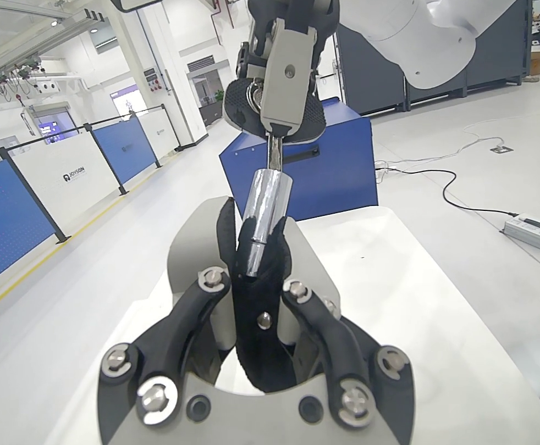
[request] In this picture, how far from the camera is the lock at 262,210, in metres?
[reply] 0.122
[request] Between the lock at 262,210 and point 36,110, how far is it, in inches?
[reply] 292.5
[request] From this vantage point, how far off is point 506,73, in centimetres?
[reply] 338.6
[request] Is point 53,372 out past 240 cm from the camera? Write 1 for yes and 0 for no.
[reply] 0
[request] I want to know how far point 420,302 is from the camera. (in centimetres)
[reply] 40.1
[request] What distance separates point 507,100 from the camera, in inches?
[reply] 120.0
